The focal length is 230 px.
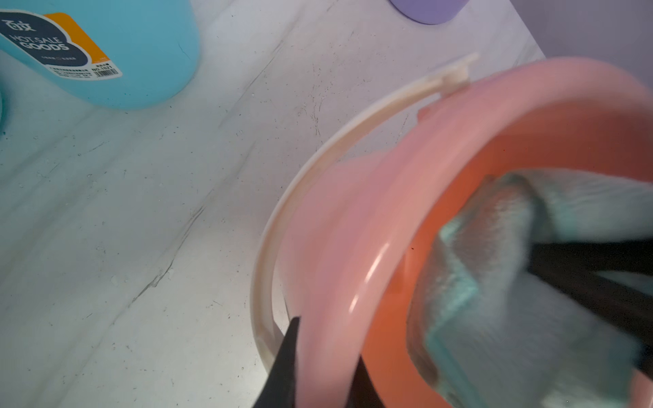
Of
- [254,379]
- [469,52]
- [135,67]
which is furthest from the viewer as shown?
[469,52]

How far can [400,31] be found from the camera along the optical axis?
0.387 metres

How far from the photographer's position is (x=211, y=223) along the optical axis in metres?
0.276

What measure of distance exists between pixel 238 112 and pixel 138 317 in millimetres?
252

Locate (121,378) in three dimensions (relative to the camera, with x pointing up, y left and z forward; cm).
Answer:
(-17.0, 20.6, 23.4)

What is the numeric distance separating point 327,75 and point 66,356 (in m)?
0.434

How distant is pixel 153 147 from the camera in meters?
0.281

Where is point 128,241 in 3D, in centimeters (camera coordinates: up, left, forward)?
(-4.3, 21.8, 25.7)

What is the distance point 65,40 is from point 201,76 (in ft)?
0.486

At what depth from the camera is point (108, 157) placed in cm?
27.0

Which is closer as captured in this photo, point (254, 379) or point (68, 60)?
point (68, 60)

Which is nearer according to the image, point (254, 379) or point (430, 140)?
point (430, 140)

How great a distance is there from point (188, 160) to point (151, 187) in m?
0.051

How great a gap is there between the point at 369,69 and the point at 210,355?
41.9 cm

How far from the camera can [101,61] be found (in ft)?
0.643

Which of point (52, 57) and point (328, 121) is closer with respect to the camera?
point (52, 57)

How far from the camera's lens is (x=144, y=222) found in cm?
26.4

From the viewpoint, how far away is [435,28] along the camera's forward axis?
403 millimetres

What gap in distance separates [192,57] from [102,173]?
167 millimetres

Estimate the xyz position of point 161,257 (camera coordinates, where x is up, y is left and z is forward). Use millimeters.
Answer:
(-60, 183, 260)

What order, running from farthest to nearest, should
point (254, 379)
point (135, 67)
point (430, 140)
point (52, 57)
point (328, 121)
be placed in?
1. point (328, 121)
2. point (254, 379)
3. point (135, 67)
4. point (52, 57)
5. point (430, 140)

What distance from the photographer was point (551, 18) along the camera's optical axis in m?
0.486

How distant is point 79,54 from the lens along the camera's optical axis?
185mm
